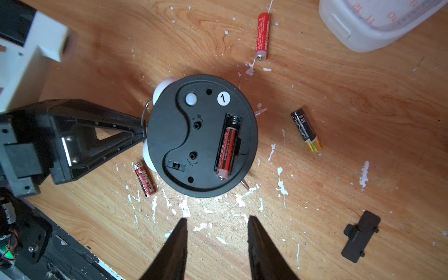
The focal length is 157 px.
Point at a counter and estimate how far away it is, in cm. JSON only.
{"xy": [339, 96], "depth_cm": 18.2}
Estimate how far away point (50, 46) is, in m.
0.14
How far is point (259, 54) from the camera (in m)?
0.19
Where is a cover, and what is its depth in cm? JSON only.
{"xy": [361, 237], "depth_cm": 17.9}
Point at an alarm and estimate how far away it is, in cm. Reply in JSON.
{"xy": [194, 135], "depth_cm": 16.3}
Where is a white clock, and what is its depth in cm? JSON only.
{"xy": [375, 22], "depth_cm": 14.9}
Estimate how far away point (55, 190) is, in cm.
27.1
